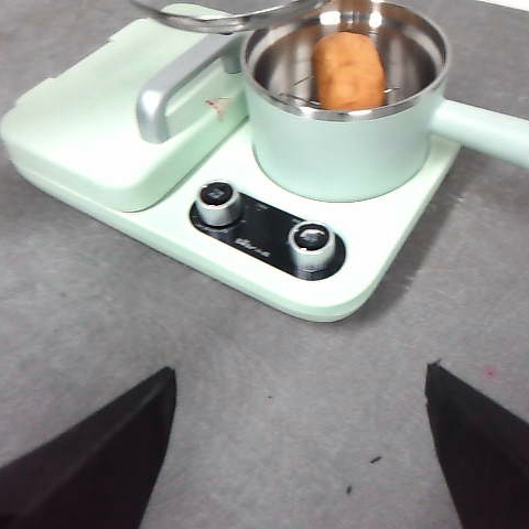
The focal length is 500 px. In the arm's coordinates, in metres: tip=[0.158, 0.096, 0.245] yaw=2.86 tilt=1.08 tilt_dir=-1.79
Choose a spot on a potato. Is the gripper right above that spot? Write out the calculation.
Potato: at (349, 74)
Where the gripper would land: below the picture
Gap right in the picture ≈ 0.027 m
Gap up in the picture ≈ 0.288 m
Picture right, in the arm's axes = (cos(yaw), sin(yaw)) = (cos(2.86), sin(2.86)) = (-0.961, 0.278)
Picture up, in the arm's axes = (-sin(yaw), cos(yaw)) = (-0.278, -0.961)
Move = gap right · picture right + gap up · picture up = 0.027 · (-0.961, 0.278) + 0.288 · (-0.278, -0.961) = (-0.106, -0.269) m
New position = tip + move = (0.158, 0.096) + (-0.106, -0.269) = (0.052, -0.173) m
Distance to move = √((-0.106)² + (-0.269)²) = 0.289 m
Lined up (within 0.02 m)? 0.289 ≥ 0.02, so no
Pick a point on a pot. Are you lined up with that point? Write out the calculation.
Pot: at (325, 154)
Where the gripper would land: below the picture
Gap right in the picture ≈ 0.007 m
Gap up in the picture ≈ 0.237 m
Picture right, in the arm's axes = (cos(yaw), sin(yaw)) = (cos(2.86), sin(2.86)) = (-0.961, 0.278)
Picture up, in the arm's axes = (-sin(yaw), cos(yaw)) = (-0.278, -0.961)
Move = gap right · picture right + gap up · picture up = 0.007 · (-0.961, 0.278) + 0.237 · (-0.278, -0.961) = (-0.073, -0.226) m
New position = tip + move = (0.158, 0.096) + (-0.073, -0.226) = (0.085, -0.130) m
Distance to move = √((-0.073)² + (-0.226)²) = 0.237 m
Lined up (within 0.02 m)? 0.237 ≥ 0.02, so no
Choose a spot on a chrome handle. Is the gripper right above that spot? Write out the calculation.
Chrome handle: at (163, 85)
Where the gripper would land: below the picture
Gap right in the picture ≈ -0.114 m
Gap up in the picture ≈ 0.294 m
Picture right, in the arm's axes = (cos(yaw), sin(yaw)) = (cos(2.86), sin(2.86)) = (-0.961, 0.278)
Picture up, in the arm's axes = (-sin(yaw), cos(yaw)) = (-0.278, -0.961)
Move = gap right · picture right + gap up · picture up = -0.114 · (-0.961, 0.278) + 0.294 · (-0.278, -0.961) = (0.028, -0.314) m
New position = tip + move = (0.158, 0.096) + (0.028, -0.314) = (0.186, -0.218) m
Distance to move = √(0.028² + (-0.314)²) = 0.315 m
Lined up (within 0.02 m)? 0.315 ≥ 0.02, so no
